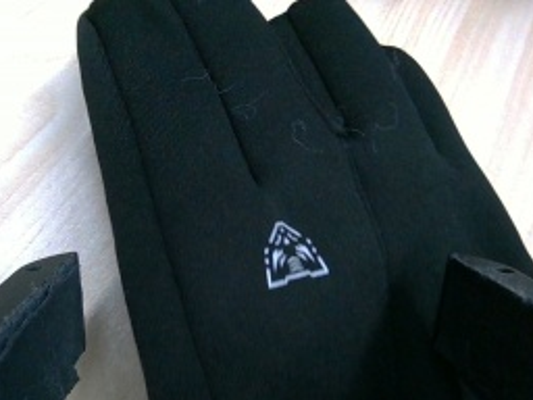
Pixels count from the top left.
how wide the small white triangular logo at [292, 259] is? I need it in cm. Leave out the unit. 1.0
